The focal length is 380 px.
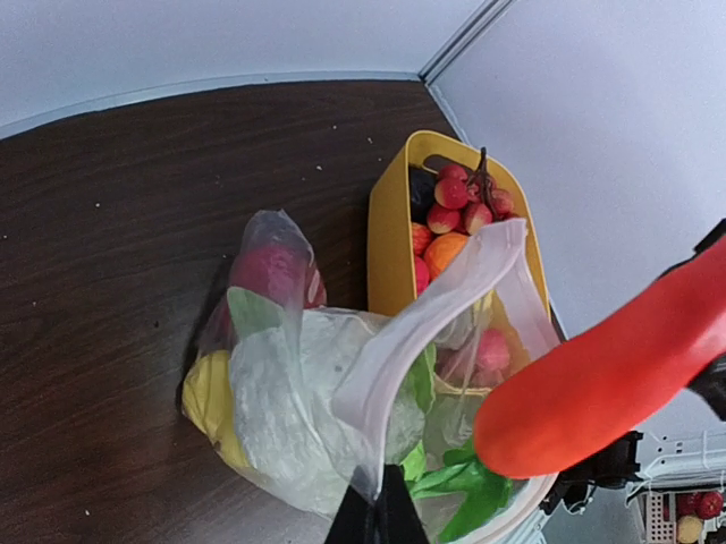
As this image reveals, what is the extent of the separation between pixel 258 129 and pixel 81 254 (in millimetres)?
271

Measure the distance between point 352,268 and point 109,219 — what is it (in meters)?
0.286

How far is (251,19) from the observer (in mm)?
396

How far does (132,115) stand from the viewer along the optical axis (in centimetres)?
37.4

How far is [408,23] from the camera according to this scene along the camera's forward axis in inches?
21.32

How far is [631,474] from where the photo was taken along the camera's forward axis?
1.328 feet

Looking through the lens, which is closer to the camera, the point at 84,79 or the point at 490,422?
the point at 490,422

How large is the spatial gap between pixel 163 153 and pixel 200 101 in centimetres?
10.0

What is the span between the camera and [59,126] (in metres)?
0.320

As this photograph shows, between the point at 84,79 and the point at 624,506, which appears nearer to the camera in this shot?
the point at 84,79

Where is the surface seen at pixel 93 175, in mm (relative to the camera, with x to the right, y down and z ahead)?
(-307, -120, 331)

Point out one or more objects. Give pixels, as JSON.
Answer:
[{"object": "whitish zipper strip", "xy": [431, 307]}]

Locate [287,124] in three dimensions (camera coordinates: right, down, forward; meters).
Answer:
(-0.116, -0.220, 0.485)

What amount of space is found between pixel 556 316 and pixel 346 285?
0.454 meters

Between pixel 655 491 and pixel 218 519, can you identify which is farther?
pixel 655 491

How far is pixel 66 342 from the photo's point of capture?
0.275 meters

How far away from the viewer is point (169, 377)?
0.318 meters

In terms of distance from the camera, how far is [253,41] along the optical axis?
0.433 m
